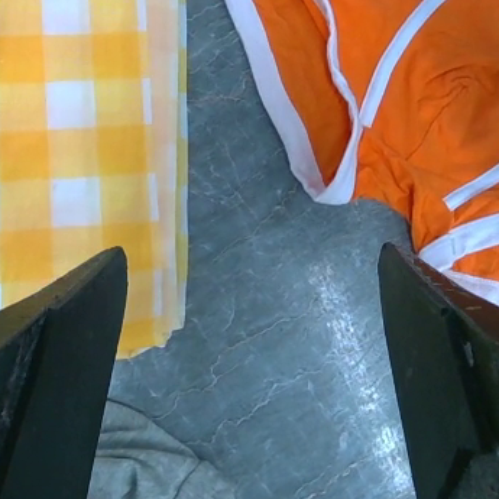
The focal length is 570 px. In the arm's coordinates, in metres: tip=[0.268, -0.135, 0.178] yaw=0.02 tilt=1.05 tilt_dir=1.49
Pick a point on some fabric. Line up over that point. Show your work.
Fabric: pixel (152, 488)
Spot straight below the gripper: (202, 272)
Offset right in the picture: about -0.025 m
Offset up in the picture: about -0.100 m
Picture right, in the arm's axes = (cos(yaw), sin(yaw)) = (cos(0.02), sin(0.02)) = (1.000, 0.020)
Picture up, in the arm's axes = (-sin(yaw), cos(yaw)) = (-0.020, 1.000)
Move = offset right * picture right + offset up * picture up = -0.025 * (1.000, 0.020) + (-0.100) * (-0.020, 1.000) = (-0.023, -0.101) m
Target = tip + move = (0.268, -0.135) + (-0.023, -0.101) = (0.245, -0.236) m
Distance to move = sqrt((-0.023)^2 + (-0.101)^2) = 0.104 m
Lined up to begin with (within 0.02 m)? 0.104 >= 0.02, so no
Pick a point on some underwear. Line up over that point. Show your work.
Underwear: pixel (447, 78)
Spot straight below the gripper: (202, 272)
Offset right in the picture: about 0.146 m
Offset up in the picture: about 0.117 m
Picture right, in the arm's axes = (cos(yaw), sin(yaw)) = (cos(0.02), sin(0.02)) = (1.000, 0.020)
Picture up, in the arm's axes = (-sin(yaw), cos(yaw)) = (-0.020, 1.000)
Move = offset right * picture right + offset up * picture up = 0.146 * (1.000, 0.020) + 0.117 * (-0.020, 1.000) = (0.144, 0.120) m
Target = tip + move = (0.268, -0.135) + (0.144, 0.120) = (0.412, -0.015) m
Distance to move = sqrt(0.144^2 + 0.120^2) = 0.187 m
Lined up to begin with (within 0.02 m)? 0.187 >= 0.02, so no
